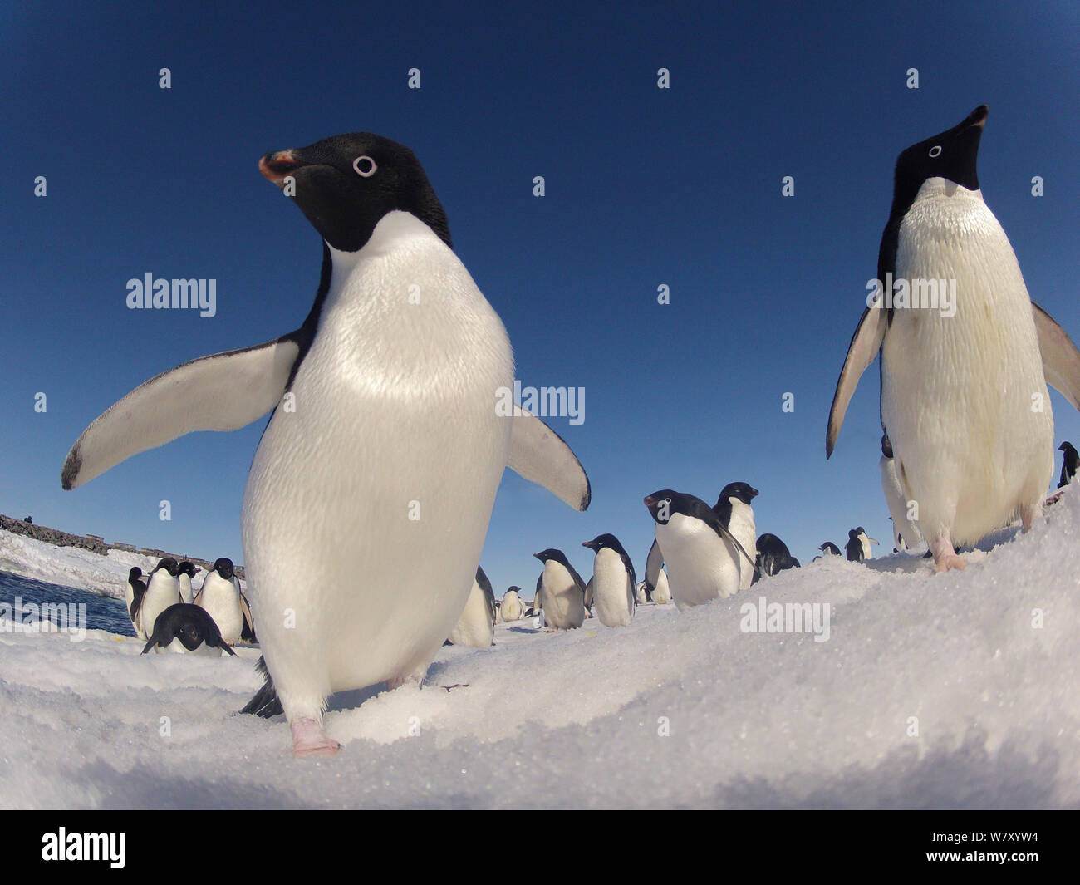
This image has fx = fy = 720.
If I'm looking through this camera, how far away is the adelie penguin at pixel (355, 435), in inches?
27.3
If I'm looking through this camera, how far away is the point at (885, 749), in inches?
19.0
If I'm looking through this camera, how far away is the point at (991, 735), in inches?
19.2
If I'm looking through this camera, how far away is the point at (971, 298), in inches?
34.2
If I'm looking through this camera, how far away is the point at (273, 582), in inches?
27.9
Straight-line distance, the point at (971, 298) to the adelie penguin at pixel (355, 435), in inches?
29.0
